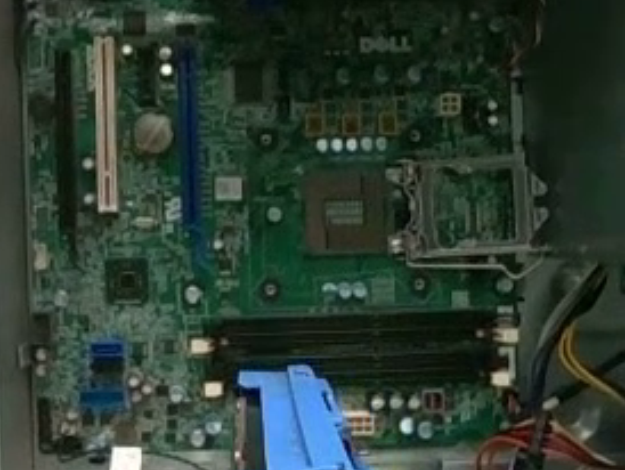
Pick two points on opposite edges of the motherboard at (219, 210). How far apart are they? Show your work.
Physical span ≈ 24.4 cm
Edge pixels: (32, 213), (532, 207)
Apparent span = √((532 − 32)² + (213 − 207)²) = 500 px
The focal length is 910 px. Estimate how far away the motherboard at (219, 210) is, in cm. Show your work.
Distance from the camera = focal length × physical span / apparent span = 910 × 24.4 / 500 = 44.4 cm
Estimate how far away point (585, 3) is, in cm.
37.5
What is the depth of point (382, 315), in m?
0.448
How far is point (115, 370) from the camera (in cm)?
44.6
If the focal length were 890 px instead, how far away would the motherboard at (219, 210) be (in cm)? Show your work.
Distance from the camera = focal length × physical span / apparent span = 890 × 24.4 / 500 = 43.4 cm
